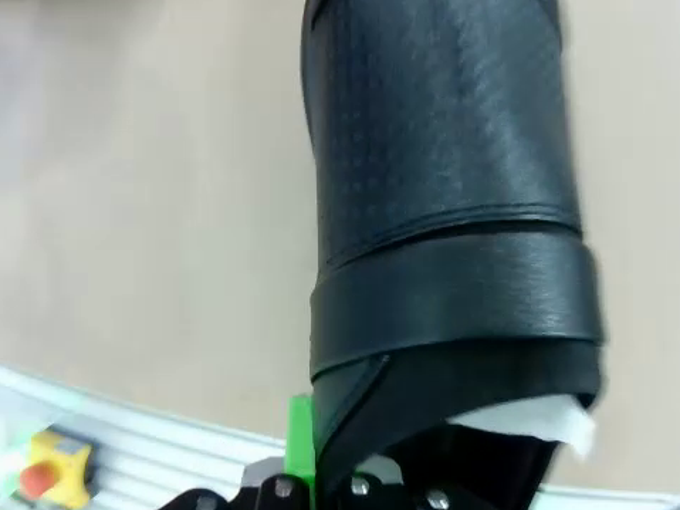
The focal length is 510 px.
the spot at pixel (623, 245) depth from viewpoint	355 mm.
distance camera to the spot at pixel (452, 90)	108 mm.
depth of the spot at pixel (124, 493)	547 mm.
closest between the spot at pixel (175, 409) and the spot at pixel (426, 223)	The spot at pixel (426, 223).
